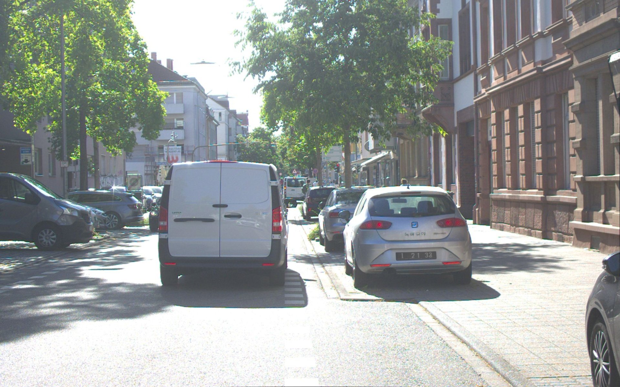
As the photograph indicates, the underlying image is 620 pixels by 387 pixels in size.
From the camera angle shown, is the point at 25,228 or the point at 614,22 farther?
the point at 25,228

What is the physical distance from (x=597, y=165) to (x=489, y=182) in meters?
12.9

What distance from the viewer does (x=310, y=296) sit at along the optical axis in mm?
15117

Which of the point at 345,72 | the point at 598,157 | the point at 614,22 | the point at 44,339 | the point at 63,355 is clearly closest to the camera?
the point at 63,355

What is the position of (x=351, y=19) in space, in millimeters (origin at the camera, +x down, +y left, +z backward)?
(-4461, -1143, -29221)

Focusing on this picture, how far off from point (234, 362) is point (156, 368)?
0.76 meters

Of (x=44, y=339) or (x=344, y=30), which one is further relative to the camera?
(x=344, y=30)

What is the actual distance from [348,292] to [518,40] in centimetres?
1681

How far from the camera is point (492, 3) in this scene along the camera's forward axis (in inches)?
1386

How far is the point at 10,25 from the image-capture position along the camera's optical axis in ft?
97.9

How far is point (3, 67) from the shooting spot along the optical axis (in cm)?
3362

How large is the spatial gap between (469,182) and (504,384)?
3272 cm

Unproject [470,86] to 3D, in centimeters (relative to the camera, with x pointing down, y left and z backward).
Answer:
(-372, -587, -4004)

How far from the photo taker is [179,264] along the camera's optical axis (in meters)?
15.5

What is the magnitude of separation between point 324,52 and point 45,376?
71.5 feet

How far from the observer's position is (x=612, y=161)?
877 inches

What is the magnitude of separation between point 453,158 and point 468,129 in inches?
165

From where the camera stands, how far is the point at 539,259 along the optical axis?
68.6 ft

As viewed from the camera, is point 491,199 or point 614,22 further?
point 491,199

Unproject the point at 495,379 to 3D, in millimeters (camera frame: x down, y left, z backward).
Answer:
(1487, -1477, -8723)

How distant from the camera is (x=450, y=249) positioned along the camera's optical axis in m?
15.6

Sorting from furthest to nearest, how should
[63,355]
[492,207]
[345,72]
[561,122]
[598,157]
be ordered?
1. [492,207]
2. [345,72]
3. [561,122]
4. [598,157]
5. [63,355]

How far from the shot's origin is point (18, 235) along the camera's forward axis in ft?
89.8
